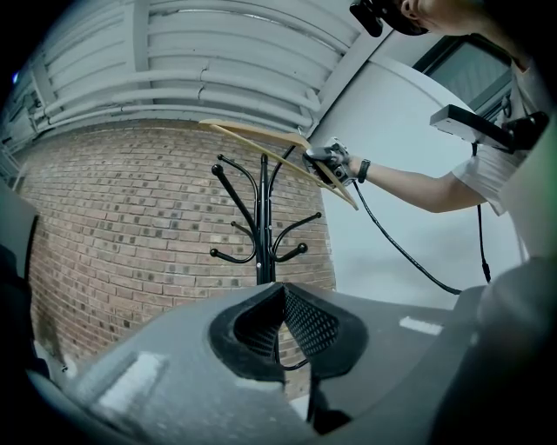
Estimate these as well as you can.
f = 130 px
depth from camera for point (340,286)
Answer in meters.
I'd say 0.796m.
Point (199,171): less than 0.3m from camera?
No
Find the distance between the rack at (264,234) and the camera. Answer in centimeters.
About 34.1cm from the camera.
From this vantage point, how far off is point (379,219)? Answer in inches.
Approximately 24.3in.
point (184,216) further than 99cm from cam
No
